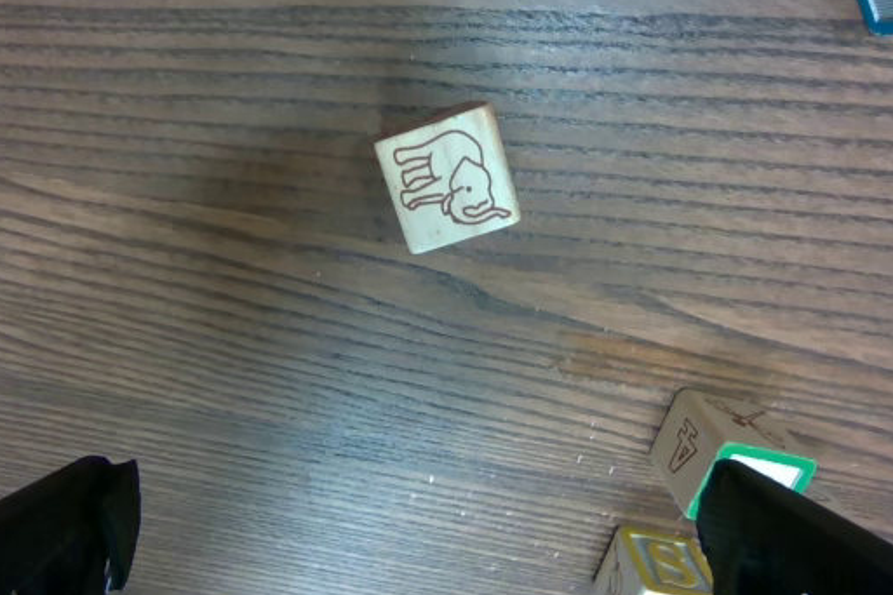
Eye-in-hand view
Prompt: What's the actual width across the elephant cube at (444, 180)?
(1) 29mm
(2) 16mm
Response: (1)

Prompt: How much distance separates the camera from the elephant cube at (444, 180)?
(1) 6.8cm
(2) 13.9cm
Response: (2)

